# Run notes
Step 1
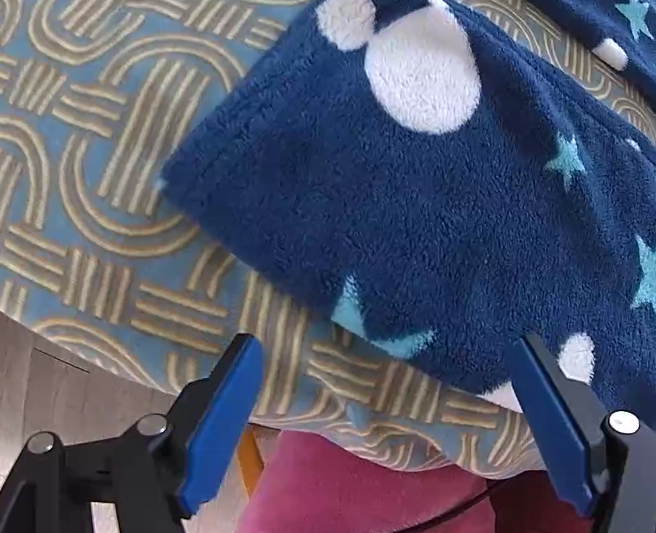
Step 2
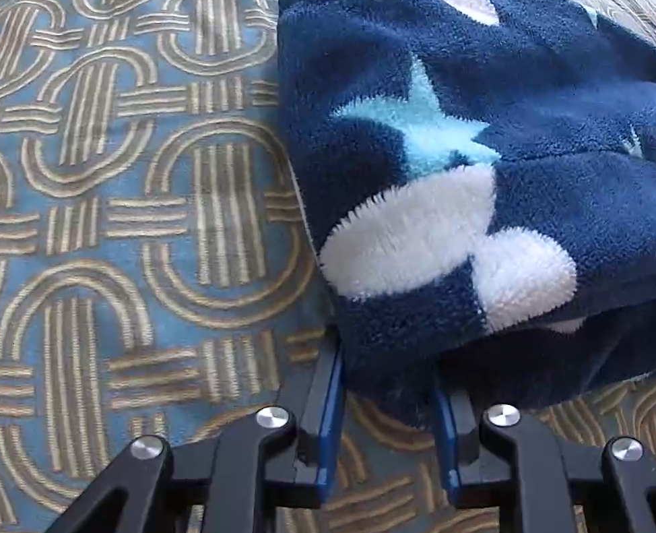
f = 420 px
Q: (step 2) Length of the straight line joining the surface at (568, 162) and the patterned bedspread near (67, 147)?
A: approx. 0.193 m
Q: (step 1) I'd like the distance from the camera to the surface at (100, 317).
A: approx. 0.127 m
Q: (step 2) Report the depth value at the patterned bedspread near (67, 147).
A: approx. 0.148 m
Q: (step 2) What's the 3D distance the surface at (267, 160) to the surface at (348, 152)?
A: approx. 0.061 m
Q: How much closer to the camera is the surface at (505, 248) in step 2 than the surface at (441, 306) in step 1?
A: 0.037 m
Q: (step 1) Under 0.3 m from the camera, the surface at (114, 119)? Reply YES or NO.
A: YES
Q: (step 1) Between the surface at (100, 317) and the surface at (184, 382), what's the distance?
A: approx. 0.036 m
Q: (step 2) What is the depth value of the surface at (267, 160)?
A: approx. 0.168 m
